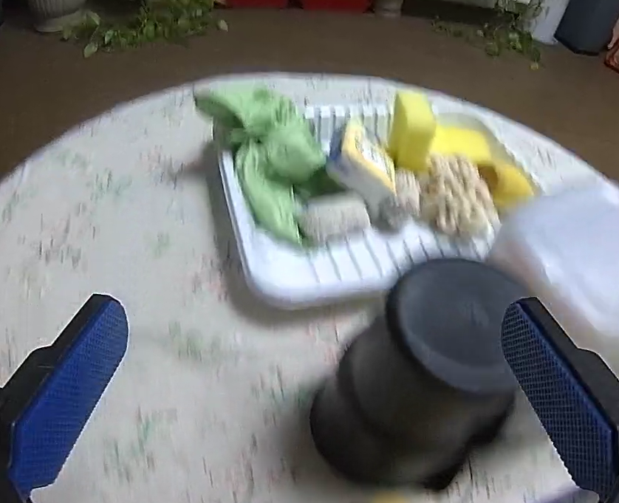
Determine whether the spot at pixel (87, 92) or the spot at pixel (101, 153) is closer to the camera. spot at pixel (101, 153)
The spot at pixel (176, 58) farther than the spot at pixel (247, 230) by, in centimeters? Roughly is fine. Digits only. 112
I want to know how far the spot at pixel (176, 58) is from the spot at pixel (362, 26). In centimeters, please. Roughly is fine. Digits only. 88
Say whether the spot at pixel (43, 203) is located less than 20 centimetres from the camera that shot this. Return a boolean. False
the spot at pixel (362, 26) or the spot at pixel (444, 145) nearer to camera spot at pixel (444, 145)
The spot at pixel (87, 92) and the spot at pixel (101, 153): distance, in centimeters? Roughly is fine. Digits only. 106
